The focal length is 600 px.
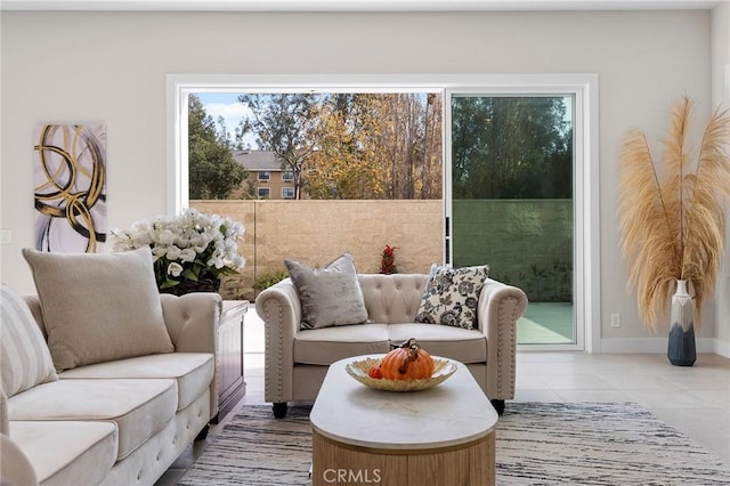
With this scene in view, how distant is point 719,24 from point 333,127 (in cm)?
527

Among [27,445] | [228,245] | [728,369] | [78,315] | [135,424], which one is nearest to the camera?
[27,445]

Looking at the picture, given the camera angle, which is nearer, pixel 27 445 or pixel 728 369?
pixel 27 445

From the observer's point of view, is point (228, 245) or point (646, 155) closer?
point (228, 245)

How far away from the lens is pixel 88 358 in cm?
259

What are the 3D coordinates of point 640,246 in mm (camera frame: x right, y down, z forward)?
(2312, 34, 5051)

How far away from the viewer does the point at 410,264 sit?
8.76 meters

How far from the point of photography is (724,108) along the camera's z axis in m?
4.91

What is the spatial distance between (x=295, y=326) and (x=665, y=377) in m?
2.70

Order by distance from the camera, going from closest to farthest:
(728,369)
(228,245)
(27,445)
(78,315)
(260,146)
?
(27,445)
(78,315)
(228,245)
(728,369)
(260,146)

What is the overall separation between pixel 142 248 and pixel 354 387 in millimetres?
1469

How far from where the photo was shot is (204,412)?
9.55ft

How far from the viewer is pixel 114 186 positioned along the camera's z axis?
507cm

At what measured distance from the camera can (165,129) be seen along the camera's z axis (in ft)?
16.6

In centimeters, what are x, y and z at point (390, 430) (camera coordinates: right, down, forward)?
(8, 56, 181)

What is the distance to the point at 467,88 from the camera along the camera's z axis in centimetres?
515

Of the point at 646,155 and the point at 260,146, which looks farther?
the point at 260,146

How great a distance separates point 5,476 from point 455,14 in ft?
16.0

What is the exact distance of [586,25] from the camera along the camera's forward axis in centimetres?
510

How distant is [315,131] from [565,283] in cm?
495

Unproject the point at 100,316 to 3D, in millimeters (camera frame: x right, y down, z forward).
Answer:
(-1155, 322, 2633)

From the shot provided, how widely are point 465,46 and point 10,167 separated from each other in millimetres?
3958

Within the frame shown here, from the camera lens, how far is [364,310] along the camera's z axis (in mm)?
3863
